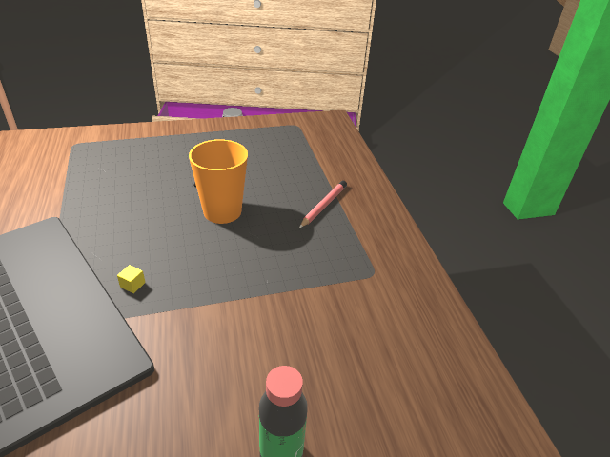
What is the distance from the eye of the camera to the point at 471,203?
1949 millimetres

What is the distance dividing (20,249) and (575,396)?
133.0 centimetres

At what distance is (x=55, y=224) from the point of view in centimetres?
71.6

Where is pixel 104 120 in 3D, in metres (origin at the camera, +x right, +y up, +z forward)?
(-0.923, 0.498, 2.301)

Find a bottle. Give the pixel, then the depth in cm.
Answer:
[282, 414], 41.2 cm

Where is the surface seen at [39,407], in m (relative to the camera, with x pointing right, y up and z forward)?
(-0.266, -0.180, 0.501)

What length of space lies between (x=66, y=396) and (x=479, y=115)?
95.71 inches

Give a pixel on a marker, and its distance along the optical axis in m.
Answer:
(323, 204), 0.786 m

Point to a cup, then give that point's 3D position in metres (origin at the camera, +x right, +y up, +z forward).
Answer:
(219, 183), at (-0.119, 0.063, 0.695)

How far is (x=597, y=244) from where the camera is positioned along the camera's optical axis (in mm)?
1796

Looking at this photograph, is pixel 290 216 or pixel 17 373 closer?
pixel 17 373

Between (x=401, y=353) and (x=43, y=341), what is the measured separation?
0.41m

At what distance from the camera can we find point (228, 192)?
2.338 feet

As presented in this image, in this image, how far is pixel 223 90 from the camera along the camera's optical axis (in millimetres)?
2064

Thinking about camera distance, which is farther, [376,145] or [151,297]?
[376,145]

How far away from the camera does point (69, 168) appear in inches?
33.30

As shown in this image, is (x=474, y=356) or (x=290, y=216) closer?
(x=474, y=356)

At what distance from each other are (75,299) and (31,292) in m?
0.06

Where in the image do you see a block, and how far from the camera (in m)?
(131, 279), 0.627 m

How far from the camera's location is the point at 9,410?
496 millimetres

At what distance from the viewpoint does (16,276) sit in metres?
0.64
